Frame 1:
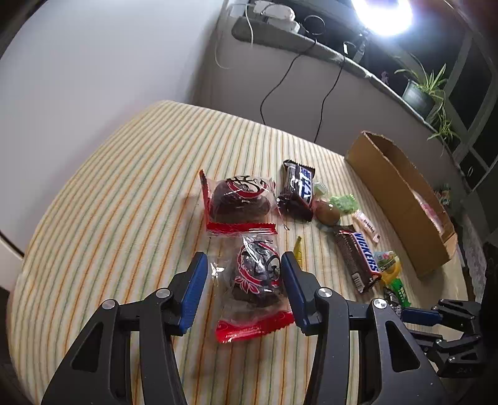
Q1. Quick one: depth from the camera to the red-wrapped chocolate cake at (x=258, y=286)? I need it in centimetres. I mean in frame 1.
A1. Approximately 9.9 cm

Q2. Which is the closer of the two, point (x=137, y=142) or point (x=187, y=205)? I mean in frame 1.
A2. Point (x=187, y=205)

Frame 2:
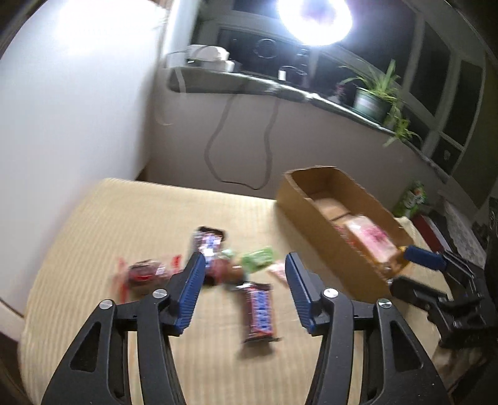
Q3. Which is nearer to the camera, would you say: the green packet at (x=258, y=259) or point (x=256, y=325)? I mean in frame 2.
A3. Point (x=256, y=325)

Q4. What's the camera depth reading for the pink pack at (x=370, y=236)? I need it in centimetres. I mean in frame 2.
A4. Approximately 26.4 cm

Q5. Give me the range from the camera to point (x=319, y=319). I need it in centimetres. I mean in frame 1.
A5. Approximately 6.4 cm

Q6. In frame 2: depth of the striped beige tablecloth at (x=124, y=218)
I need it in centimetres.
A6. Approximately 24.2 cm

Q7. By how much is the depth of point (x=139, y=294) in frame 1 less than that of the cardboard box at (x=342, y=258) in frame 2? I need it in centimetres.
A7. 13.3 cm

